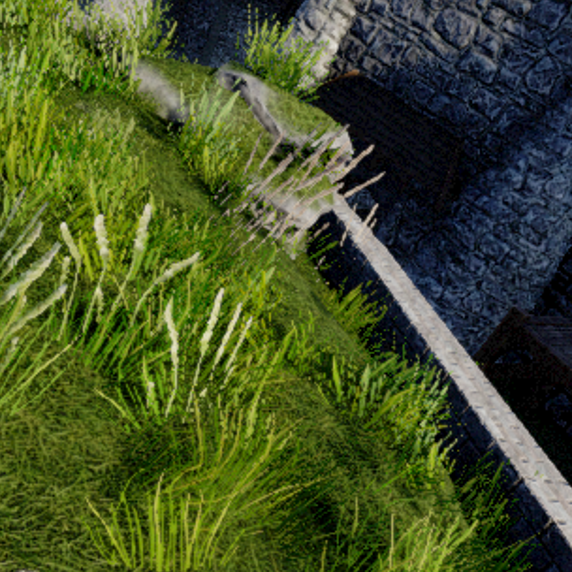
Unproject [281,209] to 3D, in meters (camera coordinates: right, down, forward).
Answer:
(-0.06, -0.82, 6.77)

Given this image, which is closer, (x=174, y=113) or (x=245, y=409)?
(x=245, y=409)

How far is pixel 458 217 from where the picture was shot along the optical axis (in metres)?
16.1

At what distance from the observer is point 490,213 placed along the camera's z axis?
1521cm

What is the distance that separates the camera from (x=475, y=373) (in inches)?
215

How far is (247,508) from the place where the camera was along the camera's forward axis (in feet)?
9.45

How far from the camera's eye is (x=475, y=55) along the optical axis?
1613 cm

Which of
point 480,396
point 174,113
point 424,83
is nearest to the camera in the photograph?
point 480,396

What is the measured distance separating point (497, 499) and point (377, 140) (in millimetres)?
13970

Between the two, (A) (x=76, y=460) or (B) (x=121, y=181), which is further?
(B) (x=121, y=181)

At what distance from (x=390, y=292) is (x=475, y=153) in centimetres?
1128

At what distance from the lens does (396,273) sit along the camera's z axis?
671 cm

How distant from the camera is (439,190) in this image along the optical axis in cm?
1586

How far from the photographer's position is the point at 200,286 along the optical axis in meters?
3.94

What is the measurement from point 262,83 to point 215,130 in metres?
1.18

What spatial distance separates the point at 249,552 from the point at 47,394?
123 centimetres

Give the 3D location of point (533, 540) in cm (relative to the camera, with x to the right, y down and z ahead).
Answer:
(174, 181, 414)

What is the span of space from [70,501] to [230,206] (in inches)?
157

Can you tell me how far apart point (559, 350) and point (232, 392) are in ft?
32.3

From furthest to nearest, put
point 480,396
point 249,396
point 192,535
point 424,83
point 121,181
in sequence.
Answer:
point 424,83
point 480,396
point 121,181
point 249,396
point 192,535

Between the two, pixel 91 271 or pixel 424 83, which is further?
pixel 424 83

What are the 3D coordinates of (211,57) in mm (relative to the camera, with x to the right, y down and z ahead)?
(-3363, -10161, 27934)

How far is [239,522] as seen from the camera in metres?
2.78
